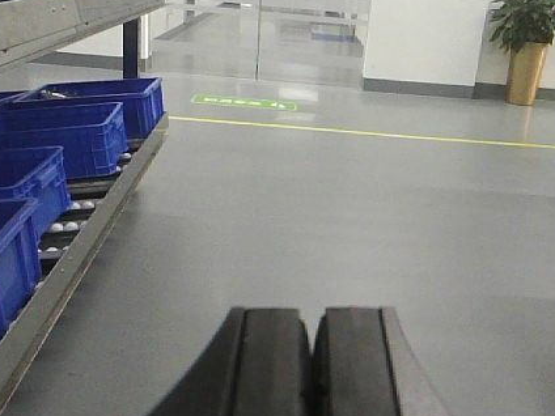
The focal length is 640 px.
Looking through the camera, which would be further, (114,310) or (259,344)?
(114,310)

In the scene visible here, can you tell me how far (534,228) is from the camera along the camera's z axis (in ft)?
8.884

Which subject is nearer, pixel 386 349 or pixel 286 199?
pixel 386 349

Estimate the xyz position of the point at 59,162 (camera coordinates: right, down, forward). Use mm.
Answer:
(-544, -114, 1628)

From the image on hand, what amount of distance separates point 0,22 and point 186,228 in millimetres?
1508

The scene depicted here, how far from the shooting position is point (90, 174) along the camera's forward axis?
1.922 meters

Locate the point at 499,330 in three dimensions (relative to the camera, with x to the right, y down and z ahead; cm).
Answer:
(67.3, 37.0, 194.7)

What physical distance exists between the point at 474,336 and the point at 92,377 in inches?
42.30

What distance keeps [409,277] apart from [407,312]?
0.226 m

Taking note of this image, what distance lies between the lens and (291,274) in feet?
7.121

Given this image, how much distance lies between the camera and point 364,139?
152.33 inches

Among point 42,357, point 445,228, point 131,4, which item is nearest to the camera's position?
point 42,357

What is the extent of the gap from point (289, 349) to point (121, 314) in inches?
72.94

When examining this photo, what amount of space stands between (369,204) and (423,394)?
277.6cm

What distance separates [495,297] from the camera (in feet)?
6.978

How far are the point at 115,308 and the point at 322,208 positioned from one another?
3.649ft

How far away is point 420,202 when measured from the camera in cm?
291.5

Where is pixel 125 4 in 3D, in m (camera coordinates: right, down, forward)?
(-0.420, -0.563, 1.759)

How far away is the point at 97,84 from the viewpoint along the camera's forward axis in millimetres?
2489

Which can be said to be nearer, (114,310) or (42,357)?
(42,357)

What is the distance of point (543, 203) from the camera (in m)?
2.994

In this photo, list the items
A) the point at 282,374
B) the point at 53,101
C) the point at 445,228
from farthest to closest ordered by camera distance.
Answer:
the point at 445,228 → the point at 53,101 → the point at 282,374

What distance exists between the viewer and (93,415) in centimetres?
149.0
